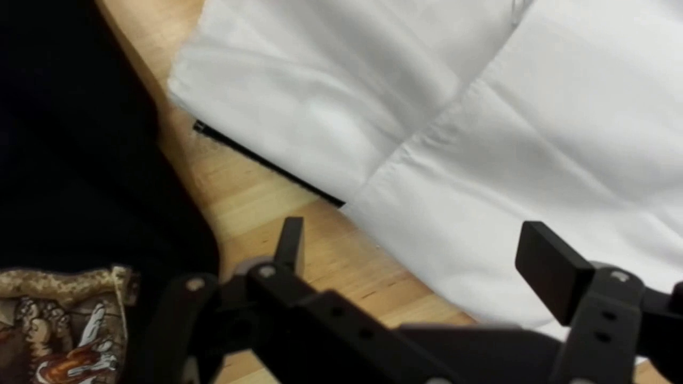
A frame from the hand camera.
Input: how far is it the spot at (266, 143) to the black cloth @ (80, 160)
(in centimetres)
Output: 9.1 cm or so.
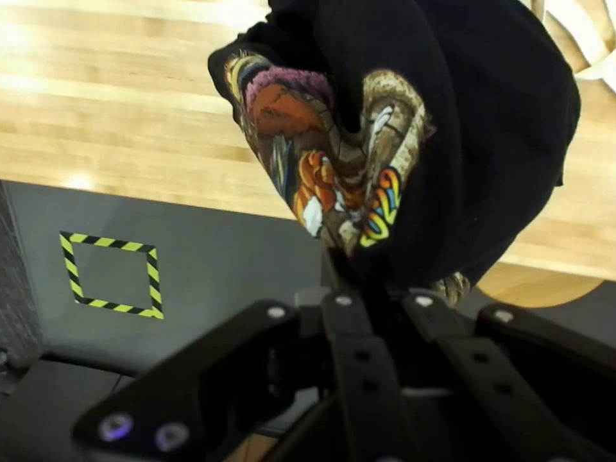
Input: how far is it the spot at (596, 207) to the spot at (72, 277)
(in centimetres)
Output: 221.4 cm or so.
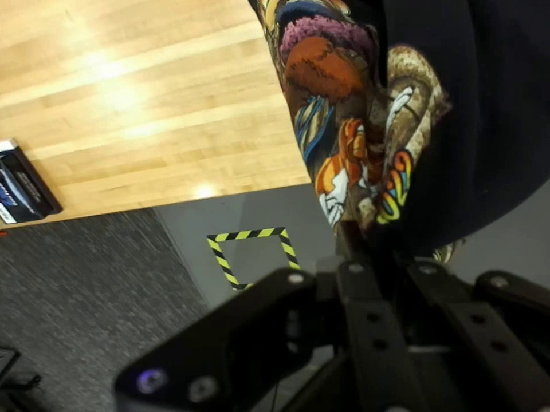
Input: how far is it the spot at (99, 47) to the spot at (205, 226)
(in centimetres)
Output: 162.2 cm or so.
